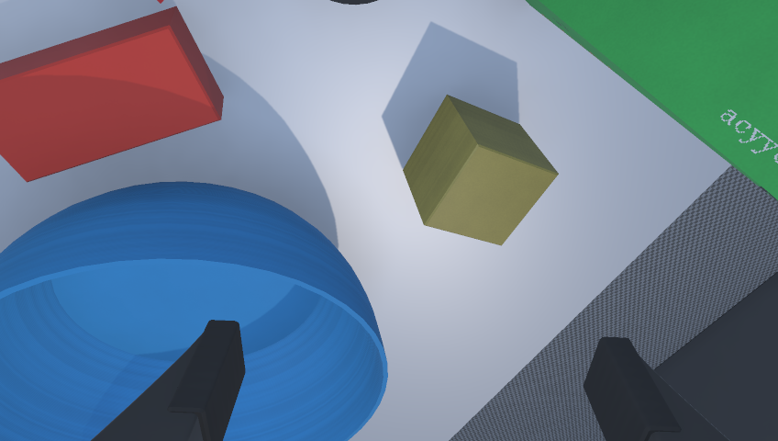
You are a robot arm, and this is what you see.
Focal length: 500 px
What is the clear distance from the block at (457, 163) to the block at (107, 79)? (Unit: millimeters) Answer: 106
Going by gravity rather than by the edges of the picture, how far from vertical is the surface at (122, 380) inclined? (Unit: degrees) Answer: 28
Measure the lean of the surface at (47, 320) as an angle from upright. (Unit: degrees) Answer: 36
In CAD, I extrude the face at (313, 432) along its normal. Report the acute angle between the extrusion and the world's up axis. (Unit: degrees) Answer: 87
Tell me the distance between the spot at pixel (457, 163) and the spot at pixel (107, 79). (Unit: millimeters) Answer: 155
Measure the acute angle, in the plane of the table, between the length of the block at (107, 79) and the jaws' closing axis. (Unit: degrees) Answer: 16
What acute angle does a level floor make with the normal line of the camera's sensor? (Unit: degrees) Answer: 48
